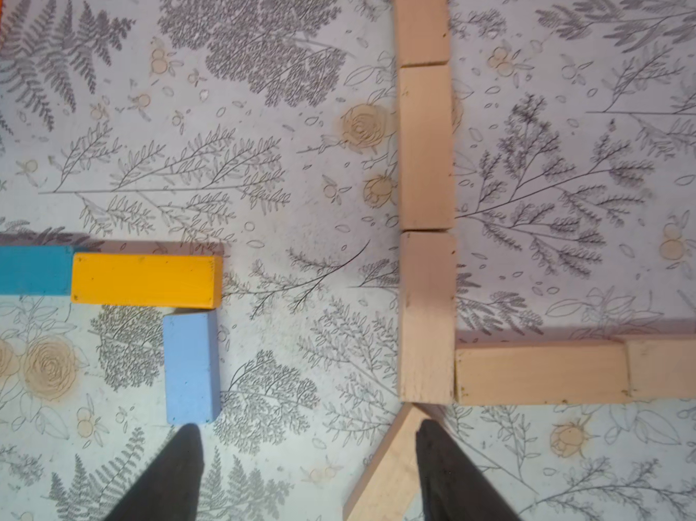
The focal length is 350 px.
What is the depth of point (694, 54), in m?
0.208
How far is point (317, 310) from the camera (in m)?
0.219
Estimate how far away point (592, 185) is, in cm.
20.9
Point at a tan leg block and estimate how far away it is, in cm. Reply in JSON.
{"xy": [385, 477], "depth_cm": 19.8}
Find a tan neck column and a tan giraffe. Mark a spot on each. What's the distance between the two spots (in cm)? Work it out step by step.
Tan neck column: at (427, 317), depth ~ 19.8 cm
Tan giraffe: at (539, 372), depth ~ 19.2 cm
Offset across the image ~ 6.5 cm
Depth offset = 19.8 - 19.2 = 0.6 cm
Straight-line distance = sqrt(offset across the image**2 + depth offset**2) = sqrt(6.5**2 + 0.6**2) = 6.5 cm
